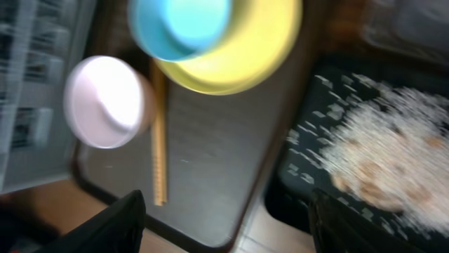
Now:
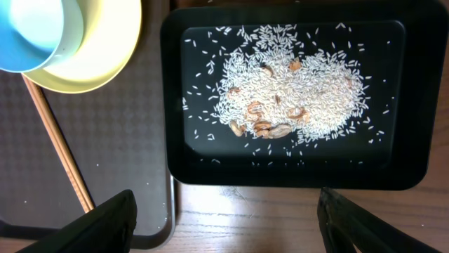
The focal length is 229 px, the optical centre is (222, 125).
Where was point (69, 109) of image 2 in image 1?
[181, 101]
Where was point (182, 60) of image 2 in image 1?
[309, 96]
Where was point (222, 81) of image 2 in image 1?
[342, 129]
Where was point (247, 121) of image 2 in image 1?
[356, 180]
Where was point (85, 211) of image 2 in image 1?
[157, 198]
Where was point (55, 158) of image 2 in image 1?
[151, 139]
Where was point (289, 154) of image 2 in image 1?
[391, 232]
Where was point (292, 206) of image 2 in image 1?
out of view
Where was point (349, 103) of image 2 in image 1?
out of view
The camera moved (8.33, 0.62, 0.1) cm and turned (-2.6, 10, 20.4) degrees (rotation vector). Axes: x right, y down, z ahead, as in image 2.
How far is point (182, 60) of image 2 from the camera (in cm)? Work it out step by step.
Same point in image 1: (309, 96)
Lens distortion: small
Without the rotation = (309, 96) rotated by (2.6, -10, -20.4) degrees = (251, 66)
Parallax in x = 251 - 182 = 69 px
Pixels from centre = 251 - 222 = 29 px
Depth = (focal length * move right - pixels from centre * move ahead) / parallax = (229 * 8.33 - 29 * 0.1) / 69 = (1907.57 - 2.9) / 69 = 1904.67 / 69 = 27.6 cm
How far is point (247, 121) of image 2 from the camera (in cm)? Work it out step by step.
Same point in image 1: (356, 180)
Lens distortion: small
Without the rotation = (356, 180) rotated by (2.6, -10, -20.4) degrees = (315, 126)
Parallax in x = 315 - 247 = 68 px
Pixels from centre = 315 - 222 = 93 px
Depth = (focal length * move right - pixels from centre * move ahead) / parallax = (229 * 8.33 - 93 * 0.1) / 68 = (1907.57 - 9.3) / 68 = 1898.27 / 68 = 27.9 cm
